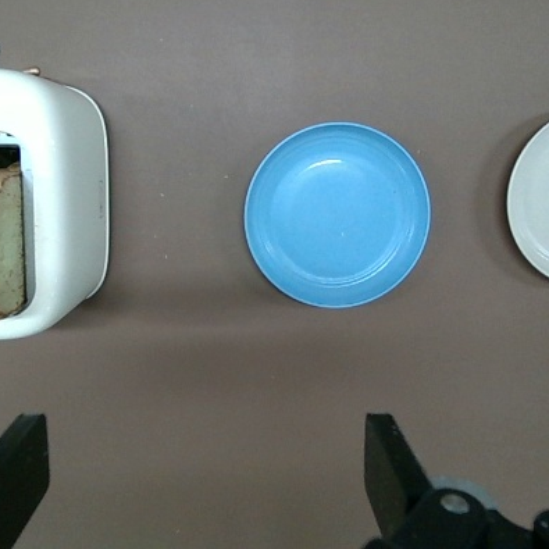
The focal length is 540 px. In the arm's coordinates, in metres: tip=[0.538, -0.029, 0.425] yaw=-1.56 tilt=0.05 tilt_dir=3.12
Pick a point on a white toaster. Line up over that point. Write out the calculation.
White toaster: pixel (63, 202)
Where the gripper would land: (234, 222)
Error right in the picture ~ -0.137 m
Error up in the picture ~ 0.040 m
Picture right, in the arm's axes = (cos(yaw), sin(yaw)) = (cos(-1.56), sin(-1.56)) = (0.011, -1.000)
Picture up, in the arm's axes = (-sin(yaw), cos(yaw)) = (1.000, 0.011)
Move = error right * picture right + error up * picture up = -0.137 * (0.011, -1.000) + 0.040 * (1.000, 0.011) = (0.038, 0.137) m
Goal = tip + move = (0.538, -0.029) + (0.038, 0.137) = (0.576, 0.108) m
Length of the move = sqrt(0.038**2 + 0.137**2) = 0.142 m
Lined up to begin with (within 0.02 m)? 0.142 >= 0.02, so no
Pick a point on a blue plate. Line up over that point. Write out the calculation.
Blue plate: pixel (338, 213)
Where the gripper would land: (234, 222)
Error right in the picture ~ 0.115 m
Error up in the picture ~ 0.008 m
Picture right, in the arm's axes = (cos(yaw), sin(yaw)) = (cos(-1.56), sin(-1.56)) = (0.011, -1.000)
Picture up, in the arm's axes = (-sin(yaw), cos(yaw)) = (1.000, 0.011)
Move = error right * picture right + error up * picture up = 0.115 * (0.011, -1.000) + 0.008 * (1.000, 0.011) = (0.009, -0.115) m
Goal = tip + move = (0.538, -0.029) + (0.009, -0.115) = (0.547, -0.144) m
Length of the move = sqrt(0.009**2 + (-0.115)**2) = 0.115 m
Lined up to begin with (within 0.02 m)? 0.115 >= 0.02, so no
